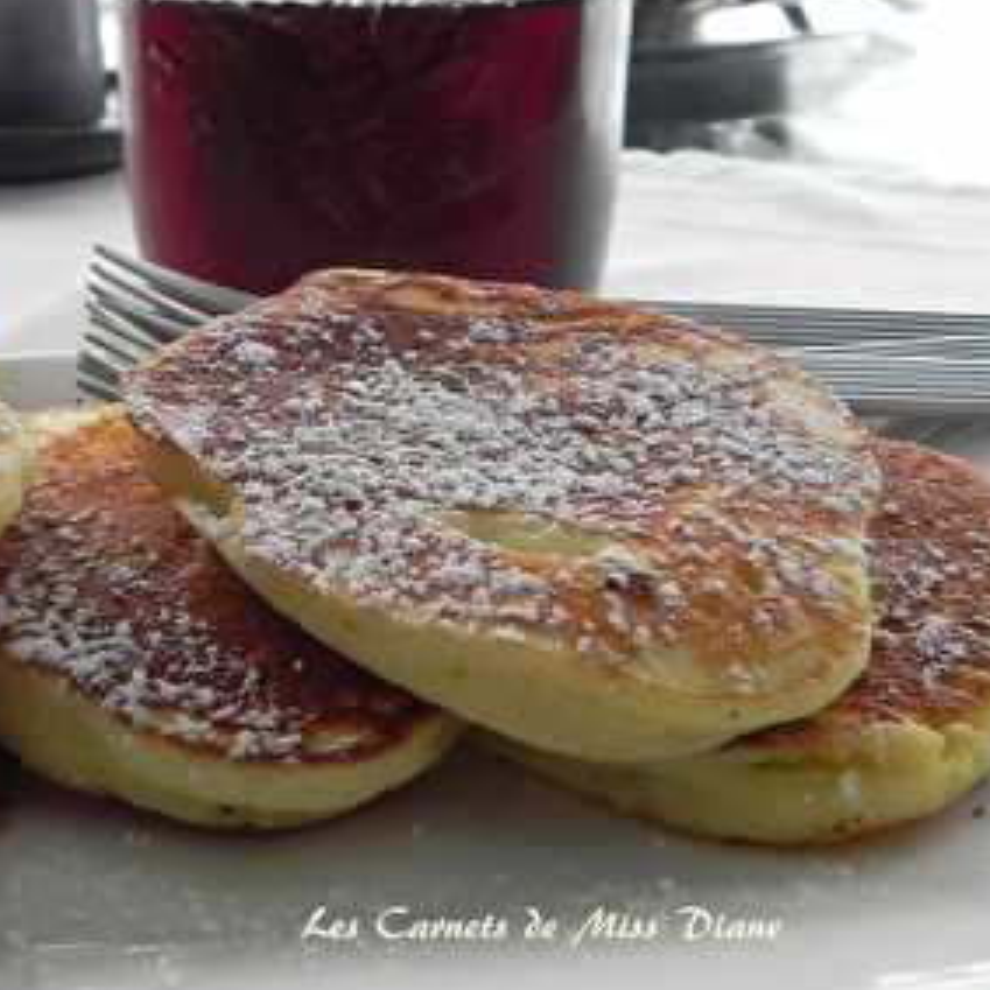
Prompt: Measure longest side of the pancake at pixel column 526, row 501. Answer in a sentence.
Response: End to end, the pancake at pixel column 526, row 501 spans about 97 mm.

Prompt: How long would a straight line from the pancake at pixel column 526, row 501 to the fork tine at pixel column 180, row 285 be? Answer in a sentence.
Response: As the crow flies, the pancake at pixel column 526, row 501 to the fork tine at pixel column 180, row 285 is 124 mm.

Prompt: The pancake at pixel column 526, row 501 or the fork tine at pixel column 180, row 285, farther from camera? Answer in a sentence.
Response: In terms of distance to the camera, between the pancake at pixel column 526, row 501 and the fork tine at pixel column 180, row 285 the larger belongs to the fork tine.

